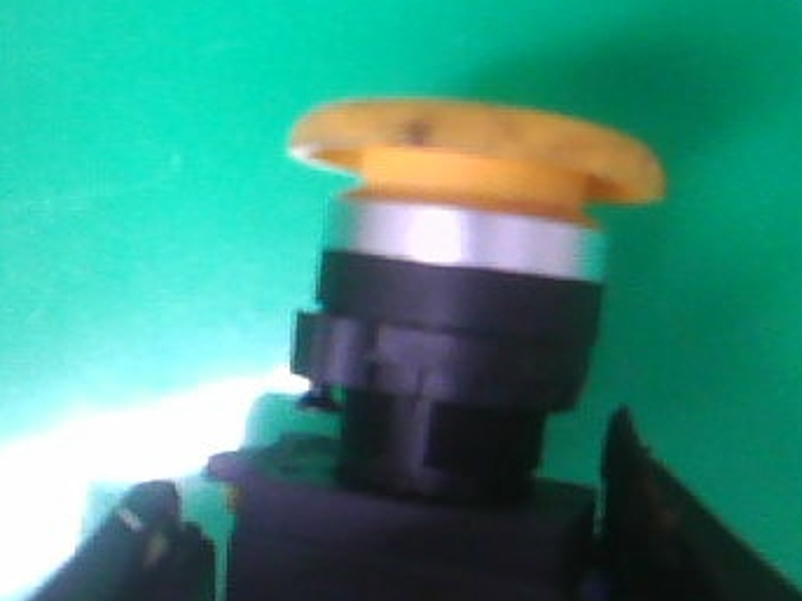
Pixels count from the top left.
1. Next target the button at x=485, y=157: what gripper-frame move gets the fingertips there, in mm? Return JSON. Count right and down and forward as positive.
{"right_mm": 7, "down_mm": -41, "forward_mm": 6}
